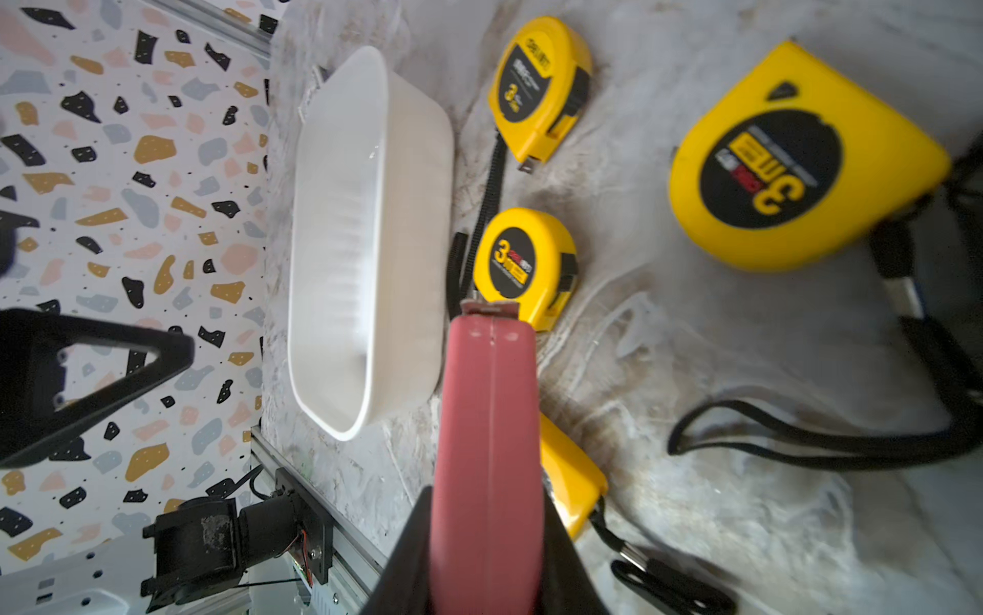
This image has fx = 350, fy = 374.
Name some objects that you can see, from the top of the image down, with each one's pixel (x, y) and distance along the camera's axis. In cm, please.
- yellow tape measure: [539, 91], 17.0 cm
- white plastic container: [375, 156], 33.7 cm
- yellow tape measure: [797, 162], 10.2 cm
- yellow tape measure: [526, 257], 17.2 cm
- yellow tape measure: [576, 485], 15.3 cm

